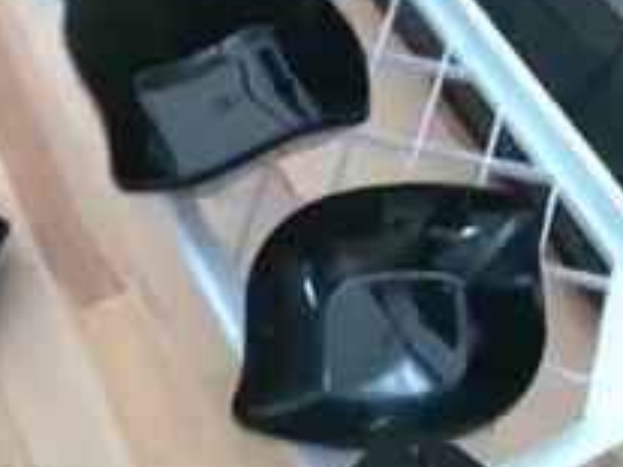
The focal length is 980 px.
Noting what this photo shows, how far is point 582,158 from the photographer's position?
33.5 centimetres

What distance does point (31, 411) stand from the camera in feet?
1.533

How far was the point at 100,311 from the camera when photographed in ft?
1.605

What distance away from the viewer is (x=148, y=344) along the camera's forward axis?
479 millimetres

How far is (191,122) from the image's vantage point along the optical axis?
344 mm

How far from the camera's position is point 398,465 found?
9.6 cm

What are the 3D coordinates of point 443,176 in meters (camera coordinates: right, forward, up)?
(0.049, 0.367, 0.021)

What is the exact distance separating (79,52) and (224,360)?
18.4 centimetres

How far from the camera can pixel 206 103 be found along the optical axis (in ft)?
1.138

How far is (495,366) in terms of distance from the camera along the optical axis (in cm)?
28.6

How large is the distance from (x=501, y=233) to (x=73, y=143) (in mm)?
299

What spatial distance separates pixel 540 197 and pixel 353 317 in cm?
9.3

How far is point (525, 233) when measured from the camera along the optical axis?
30.7cm

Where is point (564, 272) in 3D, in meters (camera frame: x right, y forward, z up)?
(0.085, 0.329, -0.014)

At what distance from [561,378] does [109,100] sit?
0.585 ft

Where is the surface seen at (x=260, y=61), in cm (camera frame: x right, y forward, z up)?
(-1.8, 35.1, 6.0)
